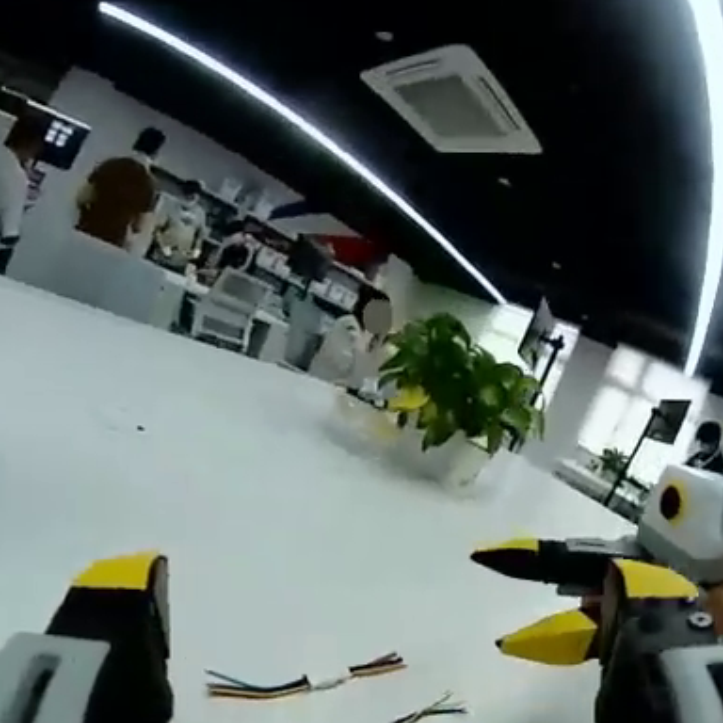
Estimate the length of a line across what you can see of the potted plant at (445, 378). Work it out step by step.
True size ~ 31.6 cm
Opposite edges: (408, 324), (494, 450)
Size in the image = sqrt((494 - 408)**2 + (450 - 324)**2) = 153 px
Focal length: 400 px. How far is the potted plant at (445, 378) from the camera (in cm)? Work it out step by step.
Distance from the camera = focal length * true size / size in the image = 400 * 31.6 / 153 = 82.6 cm
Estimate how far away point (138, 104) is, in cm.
315.6
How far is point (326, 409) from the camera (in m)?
1.004
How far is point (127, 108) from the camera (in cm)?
306.6
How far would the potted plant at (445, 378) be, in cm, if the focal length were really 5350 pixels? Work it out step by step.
Distance from the camera = focal length * true size / size in the image = 5350 * 31.6 / 153 = 1105.0 cm
